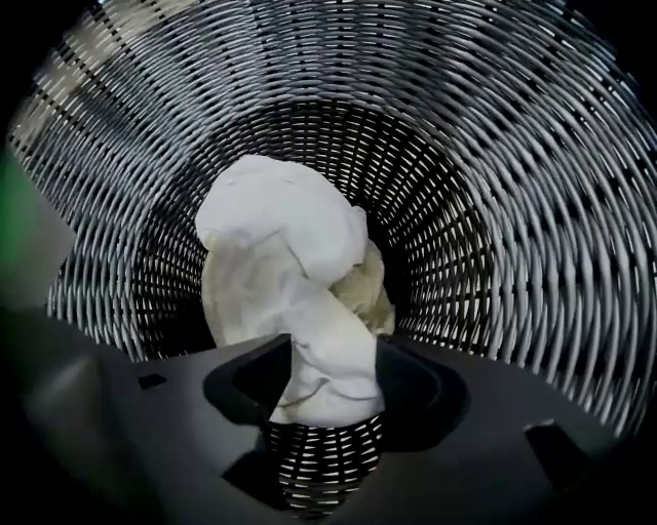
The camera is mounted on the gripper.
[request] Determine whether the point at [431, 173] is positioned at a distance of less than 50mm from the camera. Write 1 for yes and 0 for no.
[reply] 0
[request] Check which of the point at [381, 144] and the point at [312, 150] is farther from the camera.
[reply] the point at [312, 150]
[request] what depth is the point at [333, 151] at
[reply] 180mm
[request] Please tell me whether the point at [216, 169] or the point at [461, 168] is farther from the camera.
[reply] the point at [216, 169]
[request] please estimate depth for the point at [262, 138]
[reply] 154mm
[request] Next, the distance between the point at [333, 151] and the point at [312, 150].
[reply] 28mm
